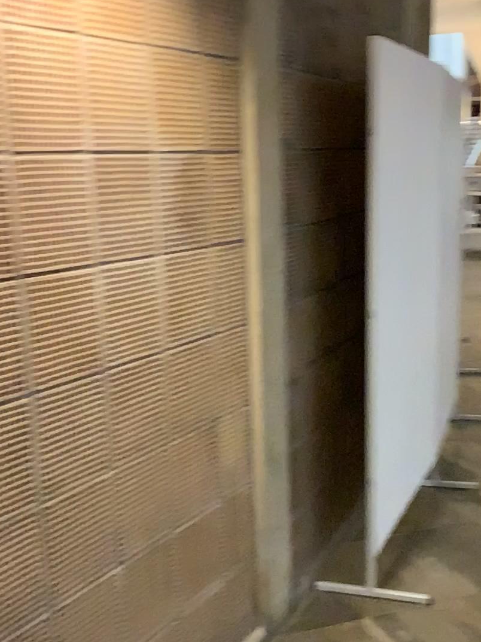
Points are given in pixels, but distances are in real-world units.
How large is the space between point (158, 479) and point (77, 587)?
0.39 m

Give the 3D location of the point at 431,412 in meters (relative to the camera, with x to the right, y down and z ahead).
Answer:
(0.94, 0.45, 4.64)

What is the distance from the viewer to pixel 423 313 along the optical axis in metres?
4.01

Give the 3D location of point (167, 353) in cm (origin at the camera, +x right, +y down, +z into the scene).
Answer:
(-20, 9, 258)

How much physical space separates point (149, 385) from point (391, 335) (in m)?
1.38

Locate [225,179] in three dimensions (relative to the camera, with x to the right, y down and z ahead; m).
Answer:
(-0.04, -0.41, 2.80)

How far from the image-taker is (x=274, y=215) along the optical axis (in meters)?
3.11

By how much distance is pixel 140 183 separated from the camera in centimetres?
243

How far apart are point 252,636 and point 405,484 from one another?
1176mm

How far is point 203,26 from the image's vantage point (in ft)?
8.72

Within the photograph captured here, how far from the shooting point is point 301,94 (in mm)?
3388

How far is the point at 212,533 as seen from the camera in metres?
2.86

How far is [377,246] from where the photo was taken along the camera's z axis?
3.51 meters

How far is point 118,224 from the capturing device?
2.36m

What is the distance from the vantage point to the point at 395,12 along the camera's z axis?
15.1 feet
